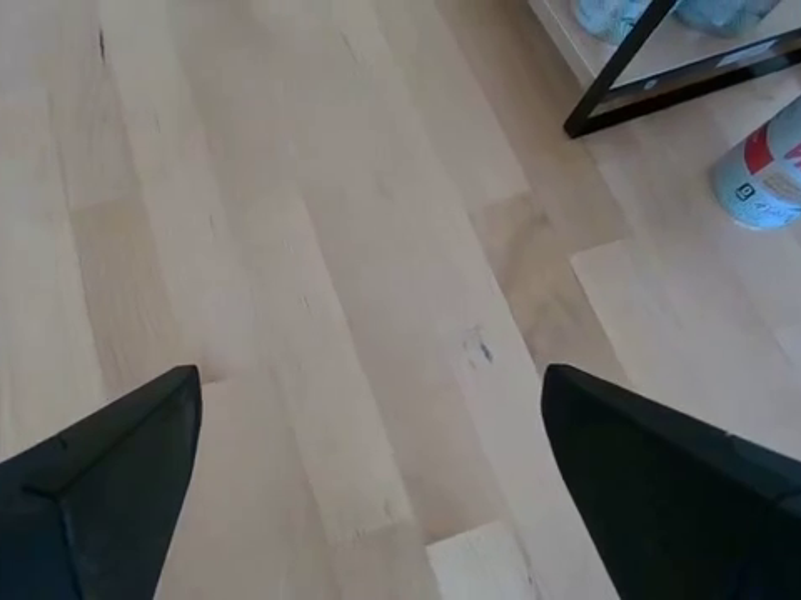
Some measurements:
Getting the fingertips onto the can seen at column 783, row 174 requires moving 0.241 m right, 0.016 m up and 0.205 m forward.
